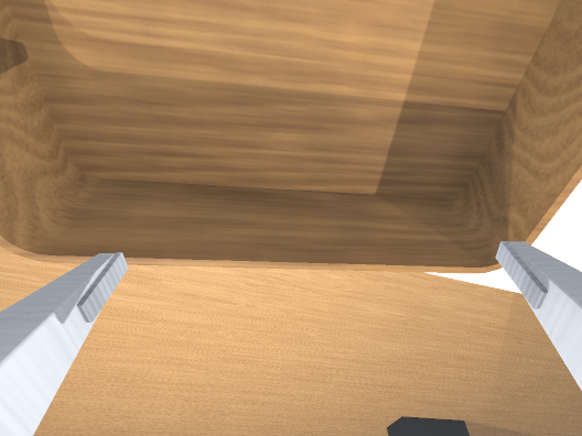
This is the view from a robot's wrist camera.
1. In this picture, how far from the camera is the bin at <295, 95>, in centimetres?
21.9 cm or so.
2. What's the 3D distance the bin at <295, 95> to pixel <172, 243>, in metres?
The distance is about 0.124 m.
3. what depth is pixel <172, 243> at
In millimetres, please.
217 mm.
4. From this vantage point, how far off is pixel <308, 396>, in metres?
I'd estimate 2.158 m.
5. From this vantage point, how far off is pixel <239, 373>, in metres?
Close to 1.906 m.
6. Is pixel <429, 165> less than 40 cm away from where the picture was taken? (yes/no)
yes
